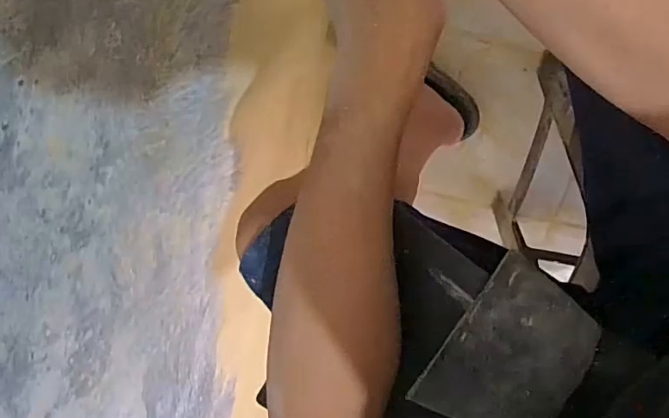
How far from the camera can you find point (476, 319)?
1.026 ft

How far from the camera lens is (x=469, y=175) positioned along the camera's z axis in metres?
0.919

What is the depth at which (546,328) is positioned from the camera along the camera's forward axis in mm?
335

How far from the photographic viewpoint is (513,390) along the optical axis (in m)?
0.337

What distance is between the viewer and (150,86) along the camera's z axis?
0.353m
